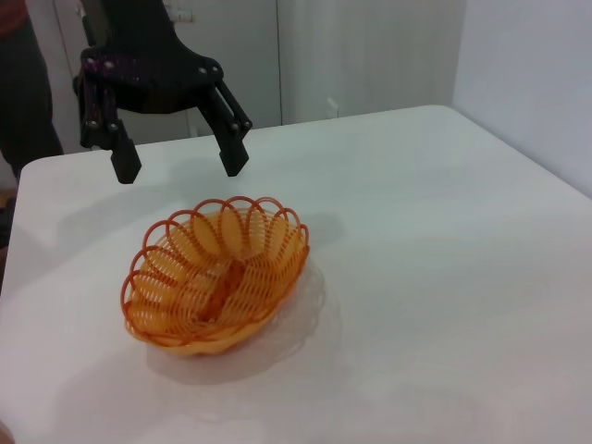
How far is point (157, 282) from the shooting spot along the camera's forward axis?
457 mm

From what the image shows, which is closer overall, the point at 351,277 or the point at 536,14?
the point at 351,277

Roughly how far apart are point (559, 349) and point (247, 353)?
24.5 cm

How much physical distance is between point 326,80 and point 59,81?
1032 millimetres

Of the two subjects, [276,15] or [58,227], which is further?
[276,15]

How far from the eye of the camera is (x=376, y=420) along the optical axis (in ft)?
1.268

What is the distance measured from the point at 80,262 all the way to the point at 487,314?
371 mm

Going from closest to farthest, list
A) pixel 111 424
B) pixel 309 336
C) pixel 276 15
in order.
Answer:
pixel 111 424
pixel 309 336
pixel 276 15

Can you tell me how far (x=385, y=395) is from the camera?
0.404 meters

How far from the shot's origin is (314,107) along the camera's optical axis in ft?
5.723

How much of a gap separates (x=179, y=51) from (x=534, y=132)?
49.0 cm

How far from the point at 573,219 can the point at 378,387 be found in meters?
0.325

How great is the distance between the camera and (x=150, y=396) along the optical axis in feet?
1.316

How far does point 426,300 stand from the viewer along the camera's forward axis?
1.609 ft

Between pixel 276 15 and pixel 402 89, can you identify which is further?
pixel 276 15

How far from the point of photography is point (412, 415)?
39.1 centimetres

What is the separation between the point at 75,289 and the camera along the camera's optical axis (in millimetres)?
497

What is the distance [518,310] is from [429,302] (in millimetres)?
74

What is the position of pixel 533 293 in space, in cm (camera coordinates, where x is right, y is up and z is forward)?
(20.5, -6.2, 50.1)

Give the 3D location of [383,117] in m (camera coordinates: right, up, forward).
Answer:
(0.120, 0.158, 0.830)

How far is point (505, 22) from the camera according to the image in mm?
715

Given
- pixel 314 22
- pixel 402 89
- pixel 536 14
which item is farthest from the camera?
pixel 314 22

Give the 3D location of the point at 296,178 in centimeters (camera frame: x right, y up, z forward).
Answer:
(-0.7, 5.4, 66.9)
